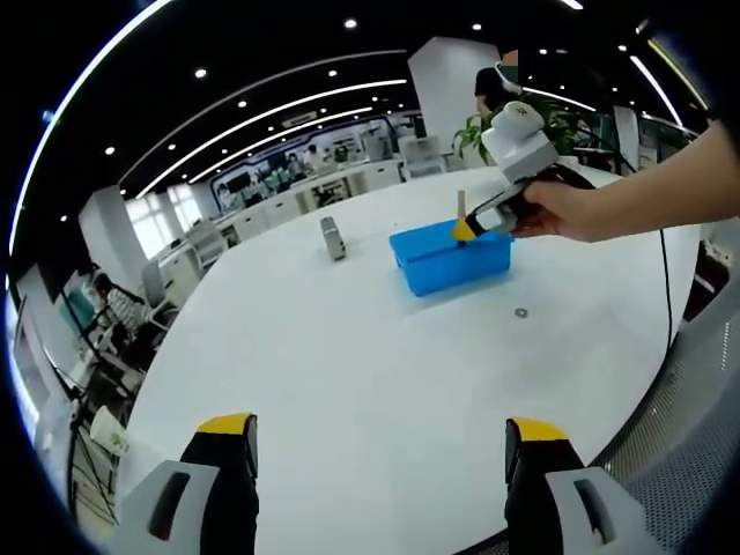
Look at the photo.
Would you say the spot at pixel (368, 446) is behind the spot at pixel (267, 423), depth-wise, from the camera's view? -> nope
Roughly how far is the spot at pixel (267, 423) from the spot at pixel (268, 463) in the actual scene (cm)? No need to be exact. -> approx 5 centimetres
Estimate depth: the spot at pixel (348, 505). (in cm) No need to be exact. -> Roughly 14 centimetres.
